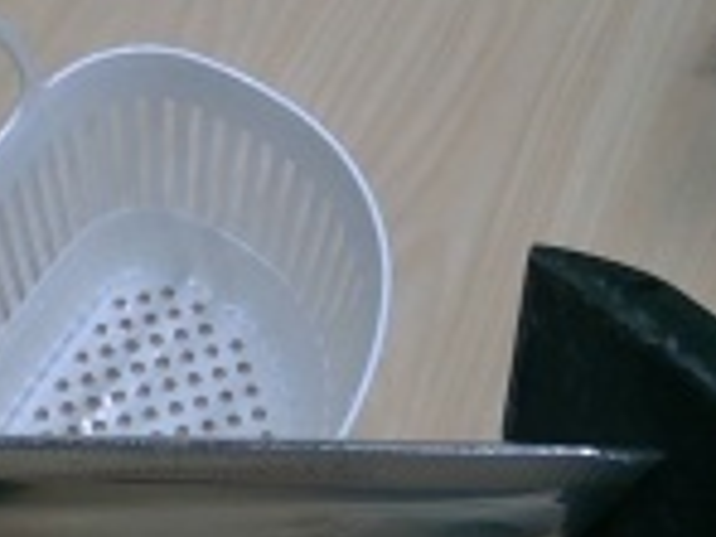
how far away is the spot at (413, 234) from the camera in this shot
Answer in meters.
0.390 meters

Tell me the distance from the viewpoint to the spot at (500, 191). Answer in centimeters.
40.5 centimeters

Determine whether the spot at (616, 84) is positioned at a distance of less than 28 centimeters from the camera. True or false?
False

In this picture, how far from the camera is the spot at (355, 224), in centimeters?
27.6 centimeters

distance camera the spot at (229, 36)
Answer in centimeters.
42.7 centimeters

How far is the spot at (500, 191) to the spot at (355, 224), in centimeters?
14.0 centimeters

